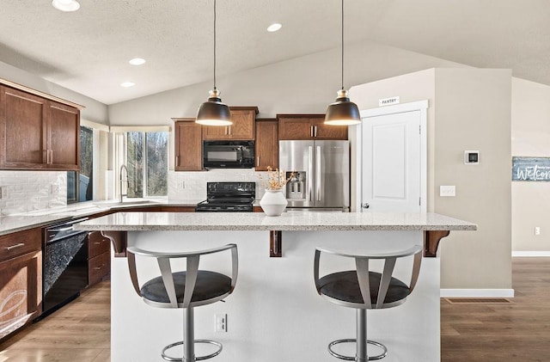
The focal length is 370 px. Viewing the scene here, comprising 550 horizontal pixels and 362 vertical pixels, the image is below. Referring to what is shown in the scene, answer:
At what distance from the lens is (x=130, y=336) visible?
233 centimetres

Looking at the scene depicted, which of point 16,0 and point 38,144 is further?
point 38,144

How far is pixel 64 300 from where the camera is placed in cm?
350

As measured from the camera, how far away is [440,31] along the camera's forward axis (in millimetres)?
4574

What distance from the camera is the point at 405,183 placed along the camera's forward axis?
4180 mm

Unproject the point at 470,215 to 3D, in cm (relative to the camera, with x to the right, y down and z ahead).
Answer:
(210, 37, 395)

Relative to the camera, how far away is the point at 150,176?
18.5ft

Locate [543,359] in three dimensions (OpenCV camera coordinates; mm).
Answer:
(1910, 1272, 2615)

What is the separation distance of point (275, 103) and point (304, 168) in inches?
47.2

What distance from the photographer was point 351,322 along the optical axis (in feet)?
7.66

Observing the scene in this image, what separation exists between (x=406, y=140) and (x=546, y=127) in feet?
10.3

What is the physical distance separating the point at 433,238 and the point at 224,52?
136 inches

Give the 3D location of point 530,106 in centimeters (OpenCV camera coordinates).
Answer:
(392, -115, 564)

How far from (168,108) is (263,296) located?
4.00 m

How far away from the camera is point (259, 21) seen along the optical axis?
3.96 m

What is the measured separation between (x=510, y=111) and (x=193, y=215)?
3.48 meters

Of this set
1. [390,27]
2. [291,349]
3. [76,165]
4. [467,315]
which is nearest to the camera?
[291,349]

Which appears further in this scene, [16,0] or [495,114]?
[495,114]

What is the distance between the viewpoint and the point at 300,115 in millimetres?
5094

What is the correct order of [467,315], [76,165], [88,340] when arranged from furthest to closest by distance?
[76,165] → [467,315] → [88,340]

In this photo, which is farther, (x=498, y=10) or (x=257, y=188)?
(x=257, y=188)

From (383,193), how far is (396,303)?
2718 millimetres

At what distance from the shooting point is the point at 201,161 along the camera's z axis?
518 centimetres
